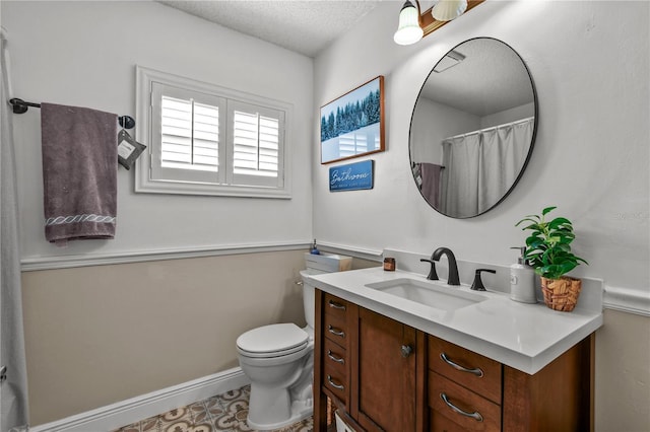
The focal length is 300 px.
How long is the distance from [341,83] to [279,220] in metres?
1.17

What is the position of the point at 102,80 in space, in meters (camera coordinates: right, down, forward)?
(-1.33, -0.81, 1.77)

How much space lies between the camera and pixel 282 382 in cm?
184

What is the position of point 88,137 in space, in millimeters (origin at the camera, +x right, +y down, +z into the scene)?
(-1328, -443, 1663)

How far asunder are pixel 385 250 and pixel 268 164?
3.81 feet

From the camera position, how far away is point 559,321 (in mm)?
948

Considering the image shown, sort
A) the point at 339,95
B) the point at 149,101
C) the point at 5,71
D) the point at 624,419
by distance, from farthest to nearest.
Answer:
the point at 339,95 > the point at 149,101 > the point at 5,71 > the point at 624,419

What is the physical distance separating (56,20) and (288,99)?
1.46m

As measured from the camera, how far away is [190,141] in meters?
2.03

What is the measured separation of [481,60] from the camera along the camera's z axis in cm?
139

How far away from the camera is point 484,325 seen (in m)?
0.92

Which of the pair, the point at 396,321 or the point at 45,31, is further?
the point at 45,31

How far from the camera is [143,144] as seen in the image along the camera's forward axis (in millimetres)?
1873

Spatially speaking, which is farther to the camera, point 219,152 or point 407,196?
point 219,152

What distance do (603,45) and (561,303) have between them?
3.01ft

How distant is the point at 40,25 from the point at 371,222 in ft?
7.17

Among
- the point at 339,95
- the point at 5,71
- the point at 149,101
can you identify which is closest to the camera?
the point at 5,71

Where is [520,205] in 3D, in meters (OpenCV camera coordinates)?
(0.82, -0.04, 1.25)

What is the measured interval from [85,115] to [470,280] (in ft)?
7.32

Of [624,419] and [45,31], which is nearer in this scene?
[624,419]

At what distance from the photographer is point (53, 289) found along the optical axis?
165cm

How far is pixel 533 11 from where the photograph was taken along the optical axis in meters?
1.21

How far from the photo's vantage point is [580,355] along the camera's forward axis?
3.34 feet
